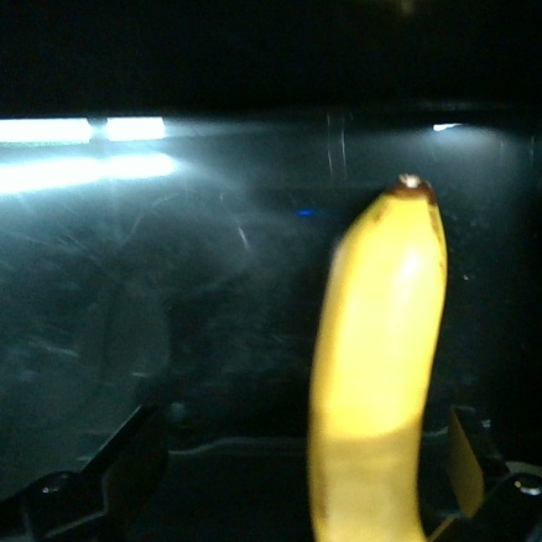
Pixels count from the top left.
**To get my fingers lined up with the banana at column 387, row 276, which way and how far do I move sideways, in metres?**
0.025 metres to the right.

